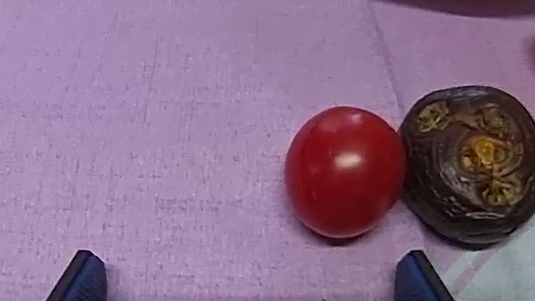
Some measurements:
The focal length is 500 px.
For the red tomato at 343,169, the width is 3 cm.
